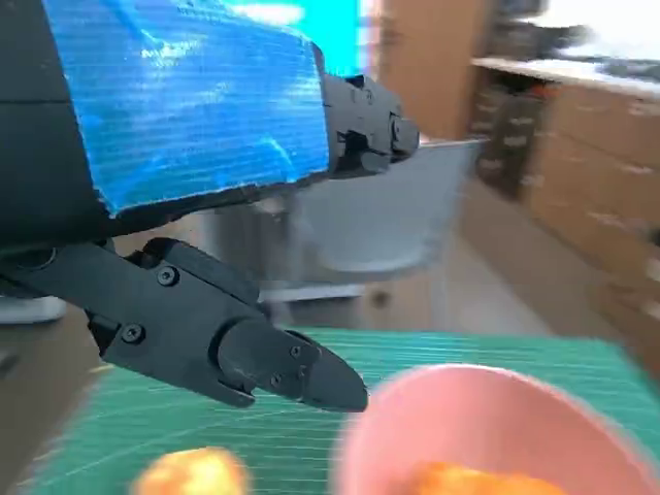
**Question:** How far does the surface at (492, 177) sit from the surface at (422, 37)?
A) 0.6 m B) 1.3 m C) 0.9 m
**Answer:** B

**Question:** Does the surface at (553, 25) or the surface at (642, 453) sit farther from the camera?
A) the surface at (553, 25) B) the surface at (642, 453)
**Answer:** A

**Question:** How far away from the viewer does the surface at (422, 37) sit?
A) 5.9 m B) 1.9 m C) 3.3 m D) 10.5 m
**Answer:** C

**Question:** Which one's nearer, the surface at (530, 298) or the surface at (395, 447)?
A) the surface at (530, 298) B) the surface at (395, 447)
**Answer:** B

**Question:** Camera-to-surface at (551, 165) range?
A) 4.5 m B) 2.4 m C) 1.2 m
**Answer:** B

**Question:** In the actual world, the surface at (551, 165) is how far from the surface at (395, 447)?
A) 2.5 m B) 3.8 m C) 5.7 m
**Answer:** A

